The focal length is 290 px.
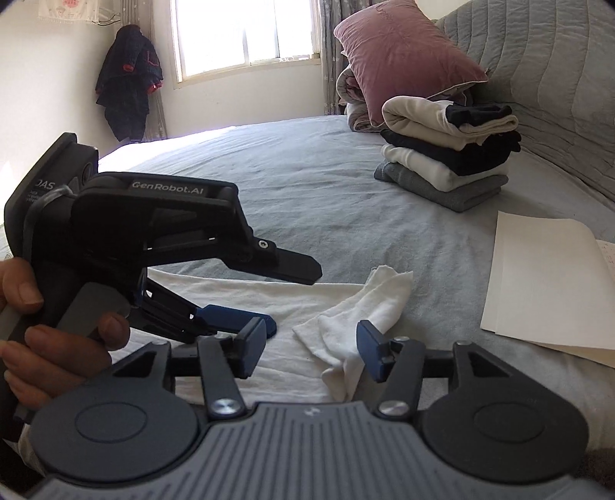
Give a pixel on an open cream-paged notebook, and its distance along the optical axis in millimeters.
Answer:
[546,281], 200 millimeters

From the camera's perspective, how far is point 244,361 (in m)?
0.090

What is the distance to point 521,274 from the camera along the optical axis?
221 millimetres

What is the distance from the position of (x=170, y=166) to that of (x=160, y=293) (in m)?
0.782

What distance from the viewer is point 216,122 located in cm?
243.6

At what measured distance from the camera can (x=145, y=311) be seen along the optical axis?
163mm

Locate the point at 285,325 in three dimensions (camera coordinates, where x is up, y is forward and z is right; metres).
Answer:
(-0.052, 0.211, -0.019)

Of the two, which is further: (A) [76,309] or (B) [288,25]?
(B) [288,25]

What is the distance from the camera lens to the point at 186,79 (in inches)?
86.97

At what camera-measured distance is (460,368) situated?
6.8cm

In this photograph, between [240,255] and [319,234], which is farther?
[319,234]

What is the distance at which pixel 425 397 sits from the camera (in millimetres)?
136

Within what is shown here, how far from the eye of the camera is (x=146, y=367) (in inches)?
2.80

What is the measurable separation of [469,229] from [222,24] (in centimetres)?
294.4

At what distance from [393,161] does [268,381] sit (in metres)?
0.413

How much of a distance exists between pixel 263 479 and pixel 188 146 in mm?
1304

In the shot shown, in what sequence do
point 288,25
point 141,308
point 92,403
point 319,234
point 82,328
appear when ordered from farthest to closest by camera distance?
1. point 288,25
2. point 319,234
3. point 141,308
4. point 82,328
5. point 92,403

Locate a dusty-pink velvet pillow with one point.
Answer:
(400, 62)

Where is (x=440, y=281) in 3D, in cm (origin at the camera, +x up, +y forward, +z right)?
(-2.4, 24.0, 11.8)
